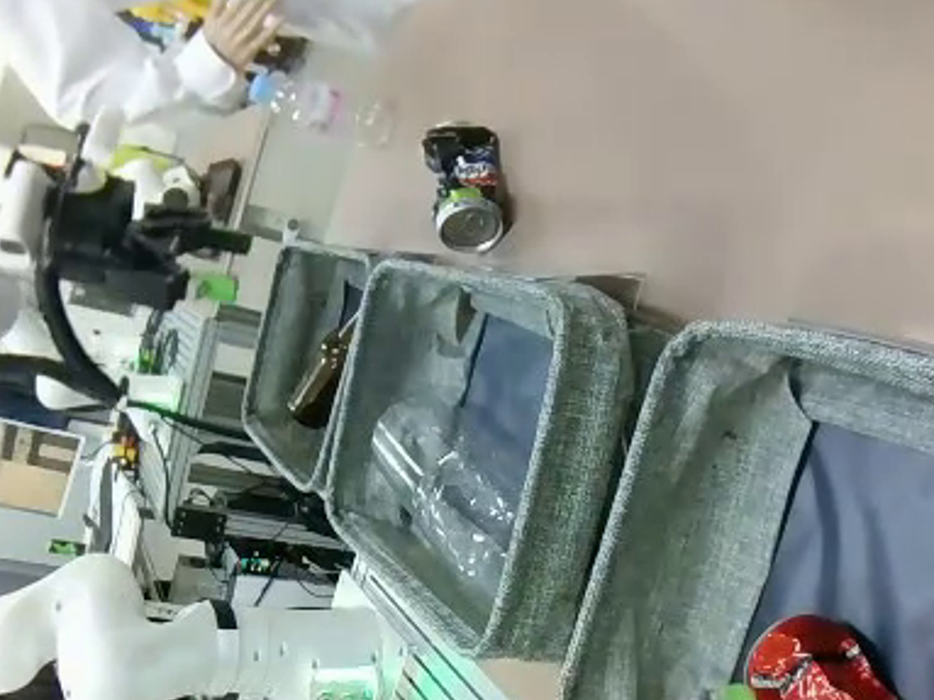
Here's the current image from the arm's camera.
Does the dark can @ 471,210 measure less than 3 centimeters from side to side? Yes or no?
No.
